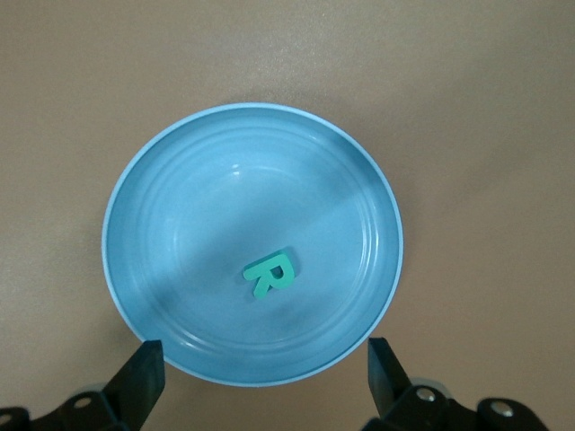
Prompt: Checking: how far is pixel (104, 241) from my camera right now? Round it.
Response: 22 centimeters

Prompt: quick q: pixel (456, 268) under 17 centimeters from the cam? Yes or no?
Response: no

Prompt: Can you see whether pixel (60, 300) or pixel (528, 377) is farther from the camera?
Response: pixel (528, 377)

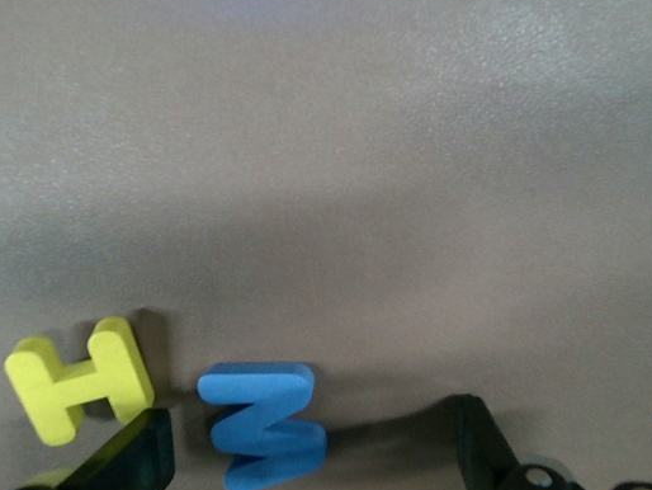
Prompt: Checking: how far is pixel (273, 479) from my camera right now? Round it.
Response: 15 centimeters

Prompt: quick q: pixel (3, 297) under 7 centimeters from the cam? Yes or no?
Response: no

